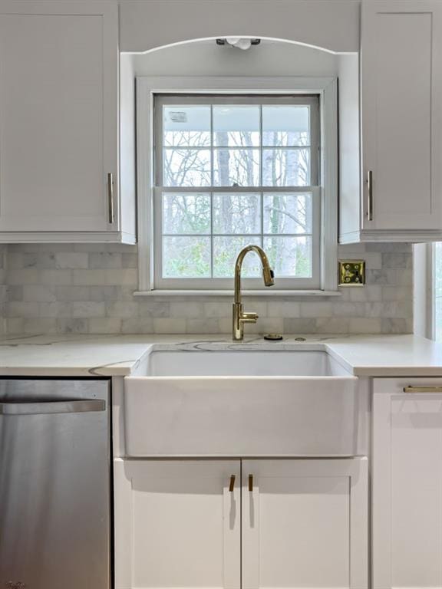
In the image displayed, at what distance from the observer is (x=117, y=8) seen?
1864 mm

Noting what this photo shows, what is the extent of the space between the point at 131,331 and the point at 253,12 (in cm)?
145

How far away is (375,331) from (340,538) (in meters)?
1.00

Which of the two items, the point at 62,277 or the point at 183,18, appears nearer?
the point at 183,18

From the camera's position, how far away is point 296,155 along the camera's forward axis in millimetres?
2330

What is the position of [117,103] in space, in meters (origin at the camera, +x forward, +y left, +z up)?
(1.87, 0.41, 0.74)

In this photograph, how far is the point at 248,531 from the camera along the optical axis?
1.56 metres

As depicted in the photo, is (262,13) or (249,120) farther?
(249,120)

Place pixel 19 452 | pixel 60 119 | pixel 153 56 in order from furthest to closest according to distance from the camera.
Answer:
pixel 153 56 → pixel 60 119 → pixel 19 452

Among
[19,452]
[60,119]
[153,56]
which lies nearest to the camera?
[19,452]

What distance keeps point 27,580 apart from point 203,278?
1.39 meters

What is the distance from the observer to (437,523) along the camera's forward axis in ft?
5.07

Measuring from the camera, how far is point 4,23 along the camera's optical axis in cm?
184

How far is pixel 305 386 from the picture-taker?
1.54 metres

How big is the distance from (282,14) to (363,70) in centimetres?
39

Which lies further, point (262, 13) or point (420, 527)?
point (262, 13)

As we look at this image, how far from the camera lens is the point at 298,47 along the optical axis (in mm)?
2227

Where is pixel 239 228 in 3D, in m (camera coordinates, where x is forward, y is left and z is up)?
(2.34, -0.09, 0.32)

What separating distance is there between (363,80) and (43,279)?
1.64m

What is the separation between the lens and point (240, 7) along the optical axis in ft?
6.17

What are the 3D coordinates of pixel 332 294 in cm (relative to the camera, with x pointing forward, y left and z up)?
(224, -52, 0)

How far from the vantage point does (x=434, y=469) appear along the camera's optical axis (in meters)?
1.54

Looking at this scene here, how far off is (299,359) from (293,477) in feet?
1.88
